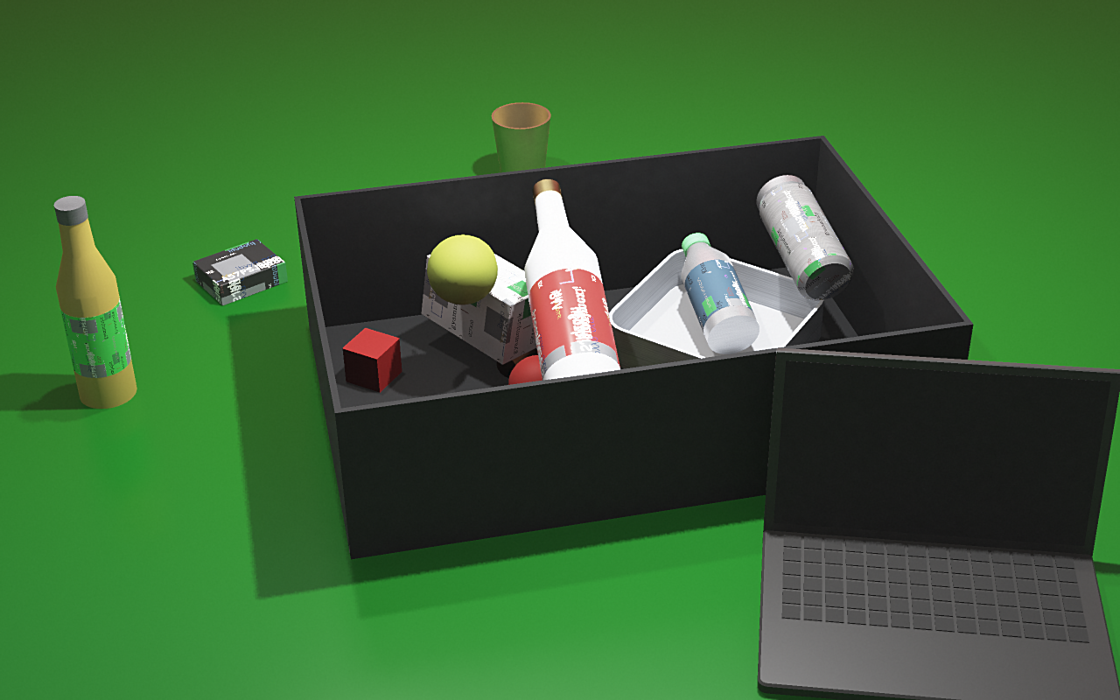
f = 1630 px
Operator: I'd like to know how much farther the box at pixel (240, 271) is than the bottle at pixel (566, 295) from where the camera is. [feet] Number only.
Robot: 1.0
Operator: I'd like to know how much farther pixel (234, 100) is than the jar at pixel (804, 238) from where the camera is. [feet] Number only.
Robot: 2.0
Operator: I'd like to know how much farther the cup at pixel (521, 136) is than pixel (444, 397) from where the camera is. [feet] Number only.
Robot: 1.9
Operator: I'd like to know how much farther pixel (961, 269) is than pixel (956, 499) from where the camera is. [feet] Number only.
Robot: 1.5
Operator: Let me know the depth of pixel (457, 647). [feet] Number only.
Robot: 4.7
